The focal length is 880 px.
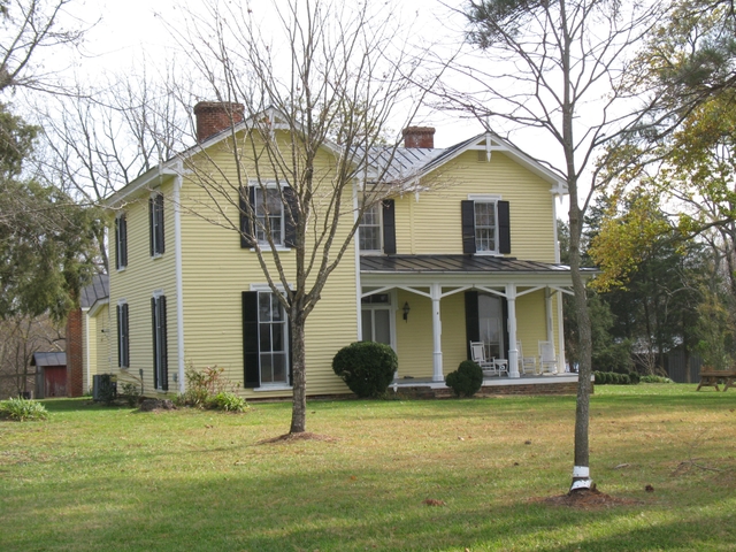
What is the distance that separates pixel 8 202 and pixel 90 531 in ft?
26.1

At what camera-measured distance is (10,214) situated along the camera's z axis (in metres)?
12.5

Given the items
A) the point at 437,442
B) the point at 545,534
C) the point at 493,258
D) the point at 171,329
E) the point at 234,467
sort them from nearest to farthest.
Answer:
1. the point at 545,534
2. the point at 234,467
3. the point at 437,442
4. the point at 171,329
5. the point at 493,258

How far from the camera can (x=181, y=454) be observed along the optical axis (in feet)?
37.1

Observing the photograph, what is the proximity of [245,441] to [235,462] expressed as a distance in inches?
85.1

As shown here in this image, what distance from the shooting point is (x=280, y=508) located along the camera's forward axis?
773 cm

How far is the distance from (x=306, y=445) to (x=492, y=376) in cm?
1219

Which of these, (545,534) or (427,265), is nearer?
(545,534)

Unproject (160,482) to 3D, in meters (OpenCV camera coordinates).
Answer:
(-2.19, 2.17, 9.24)

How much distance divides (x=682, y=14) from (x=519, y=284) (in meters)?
12.0

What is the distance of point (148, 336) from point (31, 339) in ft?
96.1

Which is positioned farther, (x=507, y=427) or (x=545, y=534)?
(x=507, y=427)

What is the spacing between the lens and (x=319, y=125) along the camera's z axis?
494 inches

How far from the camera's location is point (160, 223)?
21.0m

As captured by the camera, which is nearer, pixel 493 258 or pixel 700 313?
pixel 493 258

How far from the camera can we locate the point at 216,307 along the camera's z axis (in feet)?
66.2

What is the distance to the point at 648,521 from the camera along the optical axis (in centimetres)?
677

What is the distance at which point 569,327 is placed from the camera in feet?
140

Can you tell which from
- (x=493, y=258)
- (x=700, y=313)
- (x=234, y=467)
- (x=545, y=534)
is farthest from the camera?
(x=700, y=313)

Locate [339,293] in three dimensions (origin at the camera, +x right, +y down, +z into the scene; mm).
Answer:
(-678, 429, 21109)

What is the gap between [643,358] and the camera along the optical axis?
4875cm

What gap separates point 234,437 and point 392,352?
7.56 meters

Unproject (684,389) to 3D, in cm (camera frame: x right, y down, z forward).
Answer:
(966, 345, 2677)
